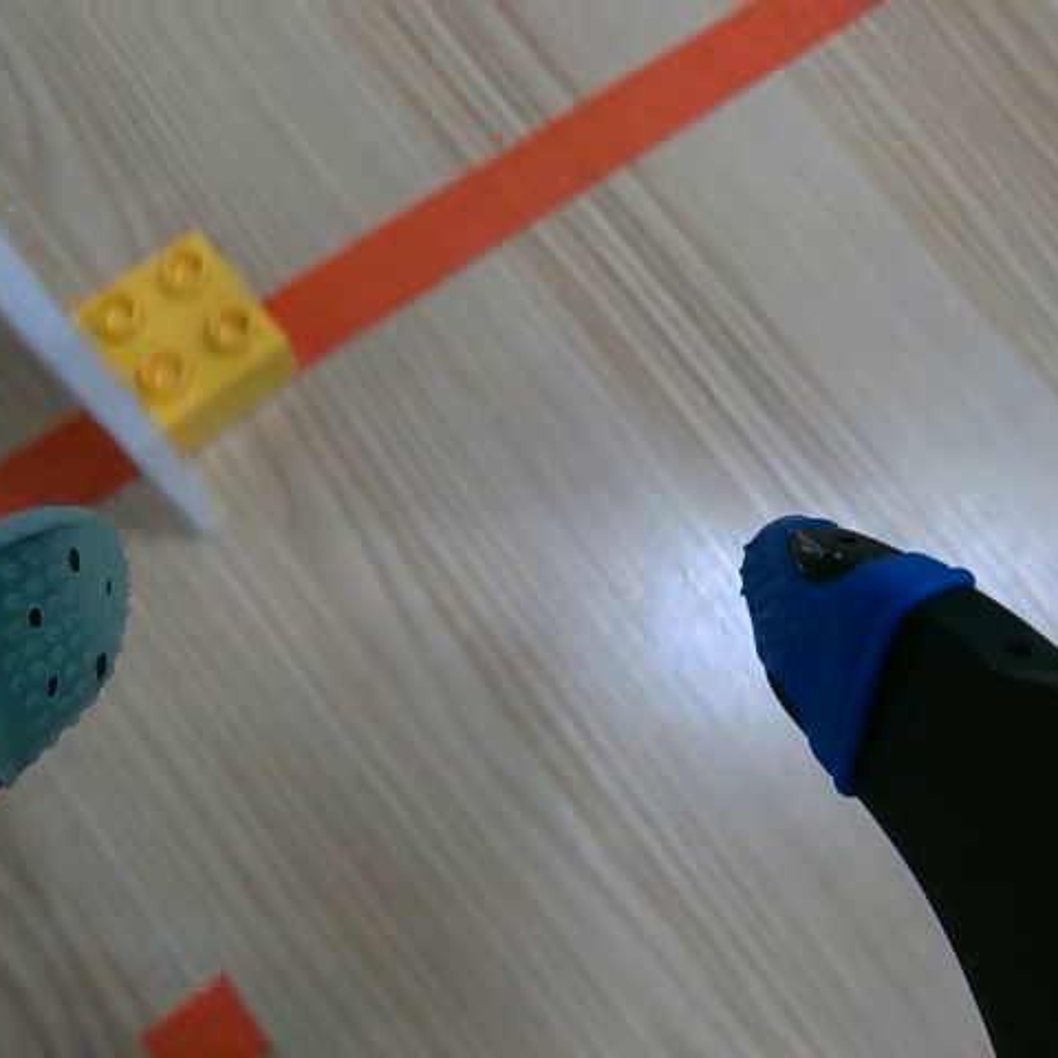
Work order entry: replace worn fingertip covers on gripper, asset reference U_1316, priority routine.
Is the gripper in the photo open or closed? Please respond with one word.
Open

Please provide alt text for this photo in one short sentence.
A robotic gripper is positioned above a wood-grain surface with a yellow toy brick and orange-red tape.

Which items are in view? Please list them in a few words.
Yellow toy brick, pale thin panel, orange-red tape, gripper fingers

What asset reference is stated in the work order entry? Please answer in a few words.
Asset reference U_1316

For my lab report, what is the width of the yellow brick at <184, 336>? Report lengths in cm. Tell me briefly.
About 3.1 cm, judging by the image.

